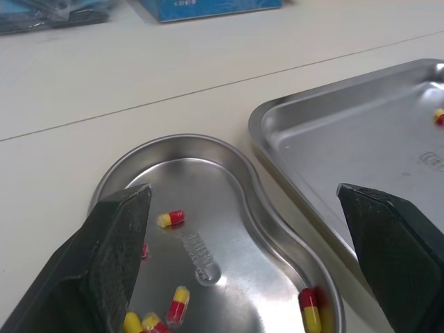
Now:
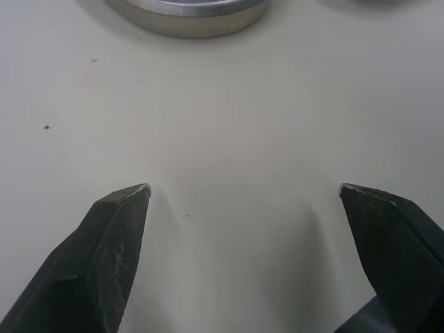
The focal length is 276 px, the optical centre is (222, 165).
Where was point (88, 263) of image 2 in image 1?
on the gripper
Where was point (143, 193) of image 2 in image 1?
on the gripper
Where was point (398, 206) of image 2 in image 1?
on the gripper
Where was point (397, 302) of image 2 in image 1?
on the gripper
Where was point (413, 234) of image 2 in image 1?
on the gripper
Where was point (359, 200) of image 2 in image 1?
on the gripper
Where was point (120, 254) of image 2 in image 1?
on the gripper
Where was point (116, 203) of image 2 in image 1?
on the gripper
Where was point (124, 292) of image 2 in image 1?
on the gripper
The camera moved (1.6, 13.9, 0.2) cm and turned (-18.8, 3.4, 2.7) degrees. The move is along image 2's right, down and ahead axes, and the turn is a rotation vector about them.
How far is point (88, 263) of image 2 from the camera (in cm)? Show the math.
Match in image 1: it moves with the camera, so can't triangulate
Estimated depth ~ 5.6 cm
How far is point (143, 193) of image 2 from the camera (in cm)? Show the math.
Match in image 1: it moves with the camera, so can't triangulate
Estimated depth ~ 9.1 cm
